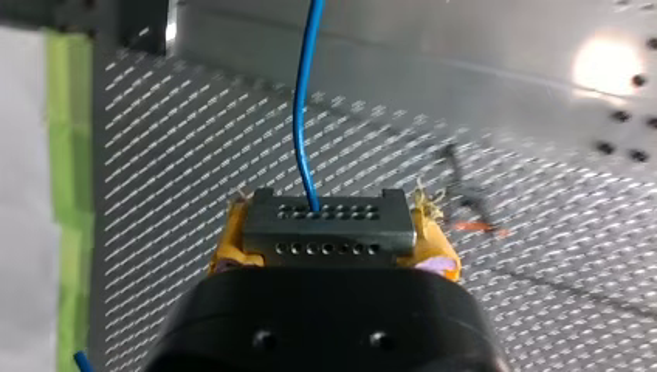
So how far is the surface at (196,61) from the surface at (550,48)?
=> I'd say 34cm.
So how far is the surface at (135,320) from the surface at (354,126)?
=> I'd say 39cm.
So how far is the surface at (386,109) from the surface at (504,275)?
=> I'd say 22cm.
